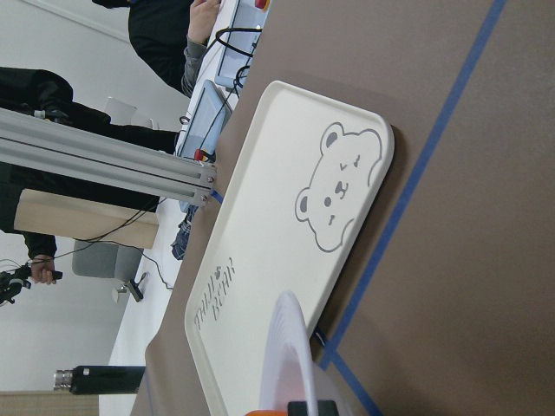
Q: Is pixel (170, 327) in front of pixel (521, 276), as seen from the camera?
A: nope
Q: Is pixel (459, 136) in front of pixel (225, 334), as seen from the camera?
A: yep
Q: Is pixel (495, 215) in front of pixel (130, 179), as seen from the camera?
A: yep
